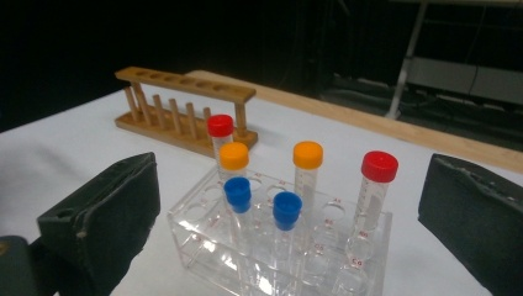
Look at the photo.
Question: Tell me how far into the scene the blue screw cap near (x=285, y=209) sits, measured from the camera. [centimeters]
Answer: It's about 14.8 cm away.

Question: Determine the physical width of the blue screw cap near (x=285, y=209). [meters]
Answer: Close to 0.015 m.

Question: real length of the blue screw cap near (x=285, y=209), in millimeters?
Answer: It's about 22 mm long.

